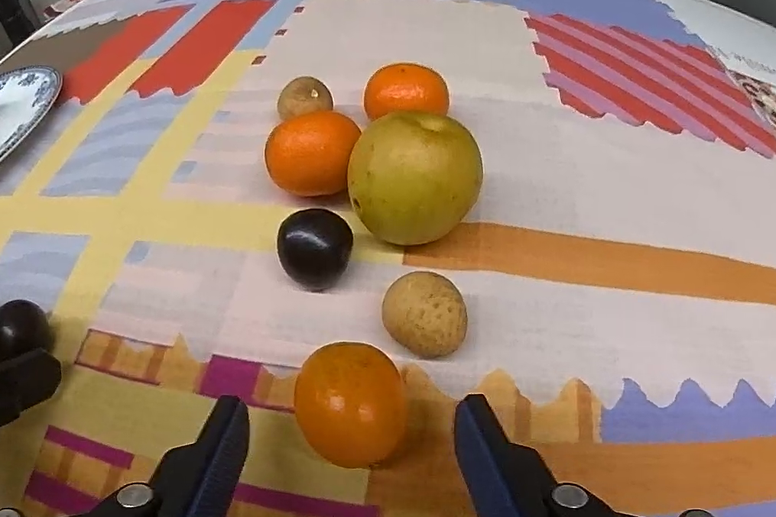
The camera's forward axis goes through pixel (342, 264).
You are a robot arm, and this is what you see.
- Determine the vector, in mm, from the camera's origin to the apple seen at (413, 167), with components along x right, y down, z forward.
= (20, -36, 147)
